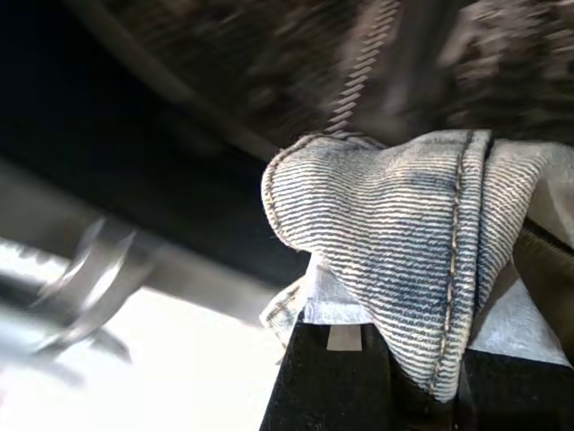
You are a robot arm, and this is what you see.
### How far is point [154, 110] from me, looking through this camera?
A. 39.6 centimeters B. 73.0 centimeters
A

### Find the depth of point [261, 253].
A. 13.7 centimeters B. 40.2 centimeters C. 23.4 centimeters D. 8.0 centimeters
B

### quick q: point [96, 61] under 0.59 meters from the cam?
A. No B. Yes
B

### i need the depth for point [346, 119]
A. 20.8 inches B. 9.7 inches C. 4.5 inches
A

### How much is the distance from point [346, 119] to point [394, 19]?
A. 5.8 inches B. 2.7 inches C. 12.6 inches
A

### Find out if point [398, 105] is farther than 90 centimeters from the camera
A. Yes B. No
B

